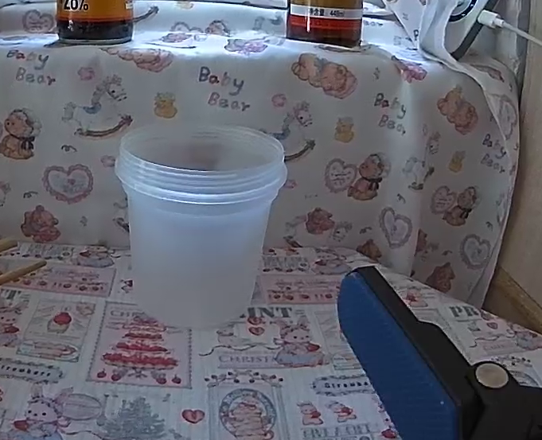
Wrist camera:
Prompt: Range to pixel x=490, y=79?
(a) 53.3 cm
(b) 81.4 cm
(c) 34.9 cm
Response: (c)

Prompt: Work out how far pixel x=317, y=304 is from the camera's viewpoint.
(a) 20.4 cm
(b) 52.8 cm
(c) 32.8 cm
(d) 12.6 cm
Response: (c)

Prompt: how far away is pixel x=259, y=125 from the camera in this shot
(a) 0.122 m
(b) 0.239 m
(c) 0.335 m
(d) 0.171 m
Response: (c)

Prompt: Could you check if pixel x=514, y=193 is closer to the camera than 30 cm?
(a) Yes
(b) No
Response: (b)

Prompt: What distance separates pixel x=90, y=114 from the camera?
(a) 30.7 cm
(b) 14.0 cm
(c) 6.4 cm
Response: (a)

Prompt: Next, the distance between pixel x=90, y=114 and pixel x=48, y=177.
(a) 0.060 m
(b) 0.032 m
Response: (a)

